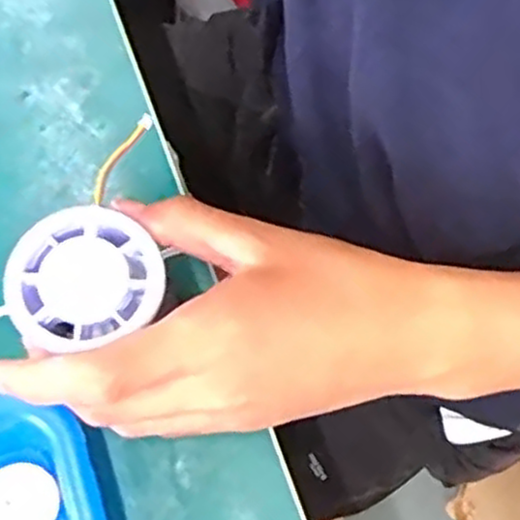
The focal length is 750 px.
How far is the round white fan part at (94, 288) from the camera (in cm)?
28.0
